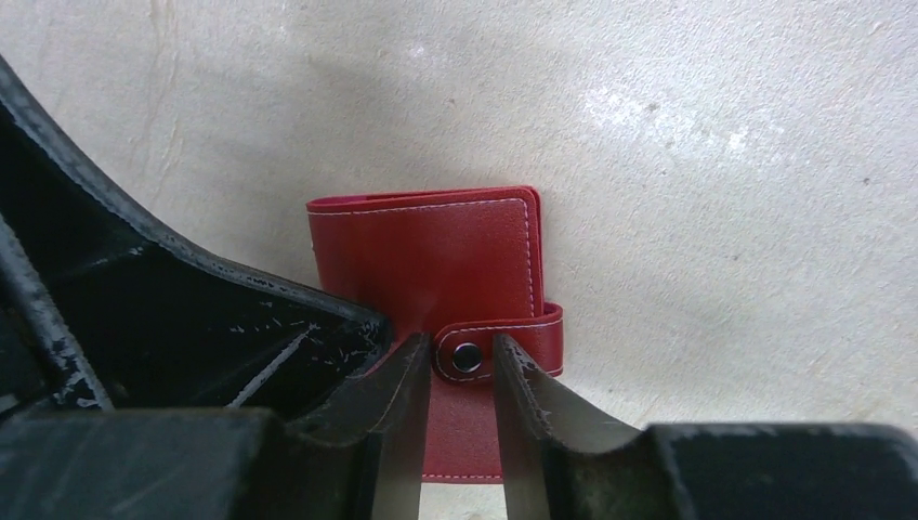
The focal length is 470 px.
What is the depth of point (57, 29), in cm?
15.6
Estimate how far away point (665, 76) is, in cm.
13.9
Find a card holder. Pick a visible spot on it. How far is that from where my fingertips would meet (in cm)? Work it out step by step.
Where the fingertips would meet: at (461, 350), depth ≈ 14.8 cm
Card holder: at (429, 255), depth ≈ 14.4 cm
Forward = object depth − fingertip depth = 14.4 − 14.8 = -0.4 cm
Right of the fingertips ≈ -1.0 cm
Down from the fingertips ≈ -3.0 cm
Straight-line distance = √(forward² + right² + down²) = √((-0.4)² + (-1.0)² + (-3.0)²) = 3.2 cm
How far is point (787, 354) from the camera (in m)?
0.161
